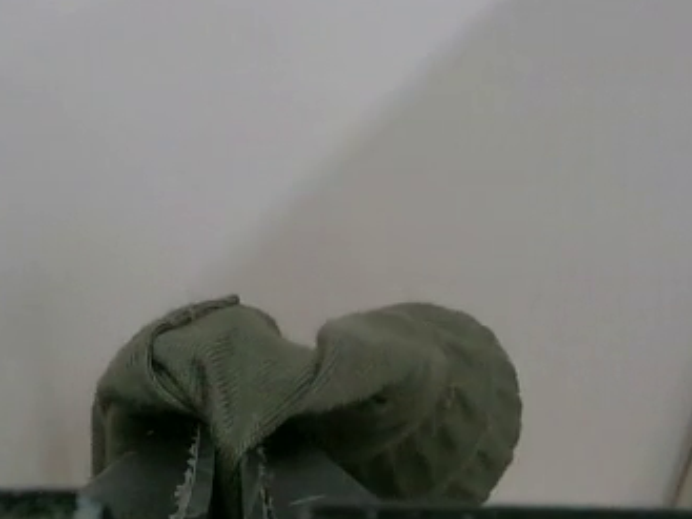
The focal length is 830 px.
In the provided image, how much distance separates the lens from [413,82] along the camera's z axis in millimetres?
614

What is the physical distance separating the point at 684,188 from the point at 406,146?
9.27 inches

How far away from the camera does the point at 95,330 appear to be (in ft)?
2.259

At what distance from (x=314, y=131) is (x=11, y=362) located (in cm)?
33.4

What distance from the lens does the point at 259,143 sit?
61.9 cm

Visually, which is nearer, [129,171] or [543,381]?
[129,171]

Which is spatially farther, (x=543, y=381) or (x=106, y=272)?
(x=543, y=381)

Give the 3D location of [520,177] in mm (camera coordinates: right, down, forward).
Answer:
(135, -70, 673)

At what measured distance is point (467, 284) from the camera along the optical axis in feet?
2.369

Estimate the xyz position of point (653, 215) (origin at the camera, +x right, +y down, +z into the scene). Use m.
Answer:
(0.248, -0.040, 0.713)

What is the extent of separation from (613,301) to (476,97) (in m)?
0.242

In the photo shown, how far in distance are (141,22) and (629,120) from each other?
1.235ft

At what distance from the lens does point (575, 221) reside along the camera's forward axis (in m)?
0.704

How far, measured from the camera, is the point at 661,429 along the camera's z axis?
83.3 cm

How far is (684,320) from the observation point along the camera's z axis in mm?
770

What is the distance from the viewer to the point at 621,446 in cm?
85.7

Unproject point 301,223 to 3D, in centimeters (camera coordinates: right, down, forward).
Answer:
(-3.7, -3.4, 66.3)

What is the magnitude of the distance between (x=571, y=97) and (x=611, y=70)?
0.108 ft

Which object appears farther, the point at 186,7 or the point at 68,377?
the point at 68,377

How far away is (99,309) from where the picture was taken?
2.222ft

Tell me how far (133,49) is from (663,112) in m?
0.403
